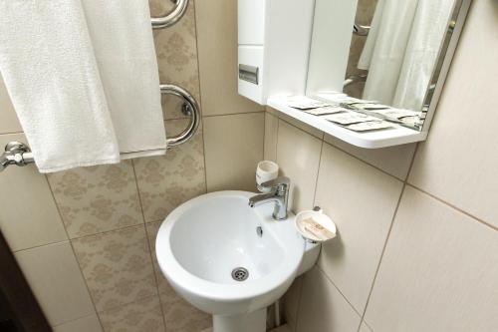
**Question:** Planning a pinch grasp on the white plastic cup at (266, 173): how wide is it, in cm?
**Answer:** 6.2 centimeters

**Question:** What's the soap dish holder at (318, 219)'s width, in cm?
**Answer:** 10.6 centimeters

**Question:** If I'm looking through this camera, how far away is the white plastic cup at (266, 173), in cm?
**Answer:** 87.4 centimeters

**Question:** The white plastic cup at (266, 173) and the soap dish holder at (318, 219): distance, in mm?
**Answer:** 200 millimeters

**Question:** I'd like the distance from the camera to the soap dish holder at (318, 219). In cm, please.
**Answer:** 76.4 centimeters

